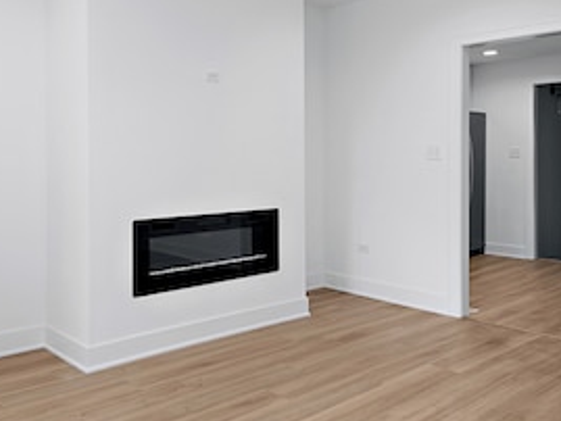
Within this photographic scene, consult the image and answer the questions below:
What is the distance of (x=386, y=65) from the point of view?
5.15 m

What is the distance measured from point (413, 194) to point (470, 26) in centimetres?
139

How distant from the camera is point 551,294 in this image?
18.6 feet

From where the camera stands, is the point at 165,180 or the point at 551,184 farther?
the point at 551,184

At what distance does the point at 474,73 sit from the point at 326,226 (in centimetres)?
363

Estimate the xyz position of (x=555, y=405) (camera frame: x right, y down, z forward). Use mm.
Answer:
(1319, 942, 3167)

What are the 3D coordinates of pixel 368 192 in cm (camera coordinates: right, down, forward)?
(74, -18, 537)

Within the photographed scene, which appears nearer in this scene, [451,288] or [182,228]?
[182,228]

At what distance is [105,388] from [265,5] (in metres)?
2.85

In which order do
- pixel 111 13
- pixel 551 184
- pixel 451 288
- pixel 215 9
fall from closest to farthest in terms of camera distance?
1. pixel 111 13
2. pixel 215 9
3. pixel 451 288
4. pixel 551 184

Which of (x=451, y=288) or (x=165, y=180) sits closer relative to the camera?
(x=165, y=180)

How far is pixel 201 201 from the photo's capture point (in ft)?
12.7

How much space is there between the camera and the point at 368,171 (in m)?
5.36

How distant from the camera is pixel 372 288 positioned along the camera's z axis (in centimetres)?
537

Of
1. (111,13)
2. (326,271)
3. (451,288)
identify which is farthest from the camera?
(326,271)

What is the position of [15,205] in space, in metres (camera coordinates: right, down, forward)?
(-1.66, -0.03, 3.47)

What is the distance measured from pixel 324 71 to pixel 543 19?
1948 mm

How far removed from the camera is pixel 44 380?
10.3 ft

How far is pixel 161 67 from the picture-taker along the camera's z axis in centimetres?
358

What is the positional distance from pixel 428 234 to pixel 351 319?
973 mm

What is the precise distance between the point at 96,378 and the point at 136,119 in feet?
4.96

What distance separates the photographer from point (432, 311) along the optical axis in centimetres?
492

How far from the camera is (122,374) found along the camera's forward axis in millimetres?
3286
